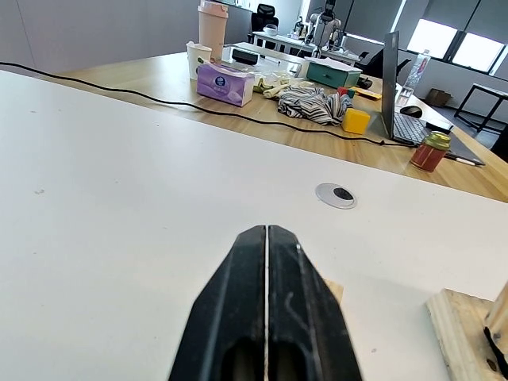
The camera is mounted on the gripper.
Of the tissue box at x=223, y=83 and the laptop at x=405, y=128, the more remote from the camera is the laptop.
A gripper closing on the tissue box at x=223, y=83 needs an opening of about 8 centimetres.
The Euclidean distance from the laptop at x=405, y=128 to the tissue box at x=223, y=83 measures 52 centimetres.
